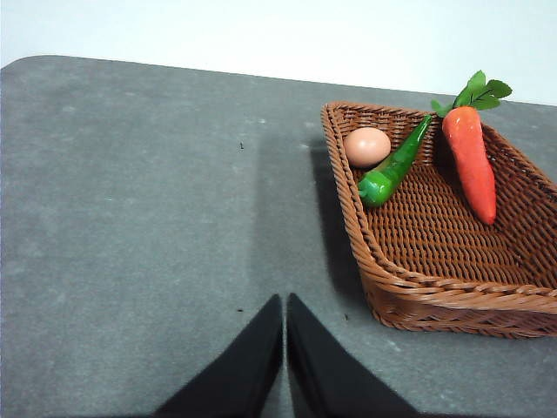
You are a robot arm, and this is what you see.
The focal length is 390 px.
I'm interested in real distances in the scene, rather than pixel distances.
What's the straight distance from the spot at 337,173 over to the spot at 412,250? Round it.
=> About 4 in.
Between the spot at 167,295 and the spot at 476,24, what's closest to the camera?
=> The closer one is the spot at 167,295.
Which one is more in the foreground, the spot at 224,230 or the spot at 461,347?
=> The spot at 461,347 is closest.
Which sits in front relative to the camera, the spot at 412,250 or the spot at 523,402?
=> The spot at 523,402, I think.
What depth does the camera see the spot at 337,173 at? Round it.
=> Somewhere near 13 in.
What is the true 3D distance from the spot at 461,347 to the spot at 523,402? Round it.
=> About 2 in.
